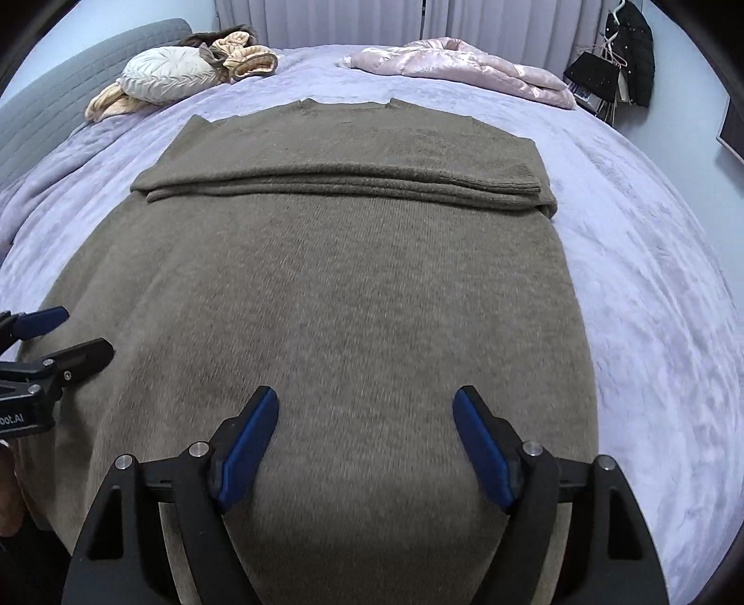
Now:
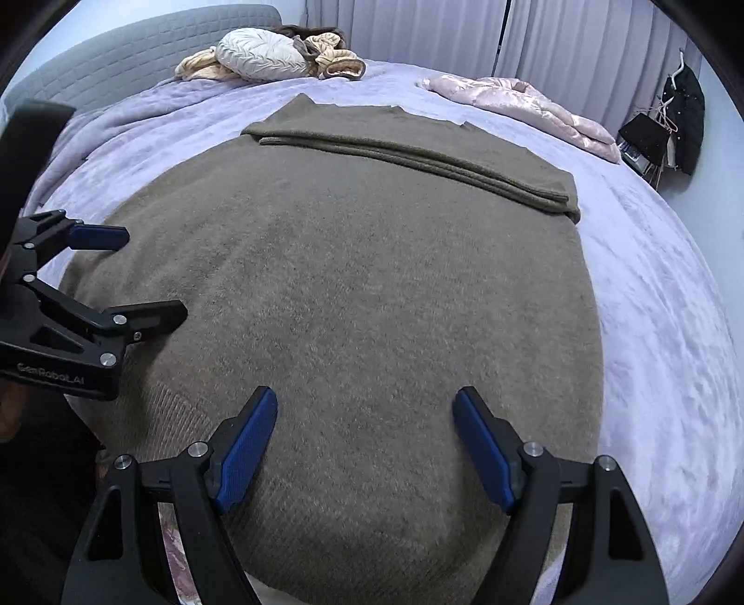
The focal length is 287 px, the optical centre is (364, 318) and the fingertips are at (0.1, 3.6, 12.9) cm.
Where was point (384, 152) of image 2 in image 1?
[278, 182]
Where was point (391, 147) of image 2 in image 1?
[286, 172]
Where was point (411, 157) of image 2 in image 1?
[315, 180]
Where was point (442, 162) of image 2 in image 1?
[358, 176]
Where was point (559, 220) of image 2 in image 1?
[530, 221]
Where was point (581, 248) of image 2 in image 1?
[562, 249]
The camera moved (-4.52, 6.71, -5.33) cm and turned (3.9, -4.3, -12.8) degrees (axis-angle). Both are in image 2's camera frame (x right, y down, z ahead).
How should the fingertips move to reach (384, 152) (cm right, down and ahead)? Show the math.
Same point in image 1: (278, 182)
Lens distortion: too large to triangulate
Depth by eye ≈ 24.4 cm
Right of the camera ≈ 1.9 cm
Down from the camera ≈ -16.0 cm
Offset = (right, down, depth) − fingertips = (1.9, -16.0, 24.4) − (0.1, 3.6, 12.9) = (1.8, -19.6, 11.5) cm
Between the fingers? no
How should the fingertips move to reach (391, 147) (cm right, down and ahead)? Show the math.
Same point in image 1: (286, 172)
Lens distortion: too large to triangulate
Depth by eye ≈ 24.0 cm
Right of the camera ≈ 2.6 cm
Down from the camera ≈ -16.5 cm
Offset = (right, down, depth) − fingertips = (2.6, -16.5, 24.0) − (0.1, 3.6, 12.9) = (2.5, -20.1, 11.1) cm
Between the fingers? no
